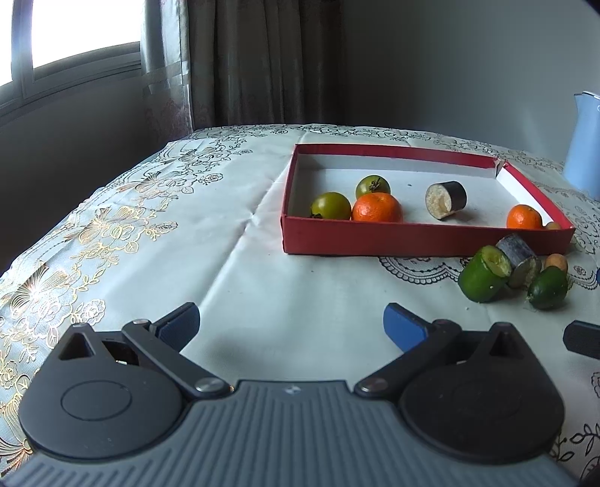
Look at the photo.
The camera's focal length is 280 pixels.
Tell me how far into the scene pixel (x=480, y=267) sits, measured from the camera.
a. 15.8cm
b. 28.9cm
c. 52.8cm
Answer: a
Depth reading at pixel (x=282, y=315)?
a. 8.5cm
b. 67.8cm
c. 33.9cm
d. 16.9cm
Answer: d
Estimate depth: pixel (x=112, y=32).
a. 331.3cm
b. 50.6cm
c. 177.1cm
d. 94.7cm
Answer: b
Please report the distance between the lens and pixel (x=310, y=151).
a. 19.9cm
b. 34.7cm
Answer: b
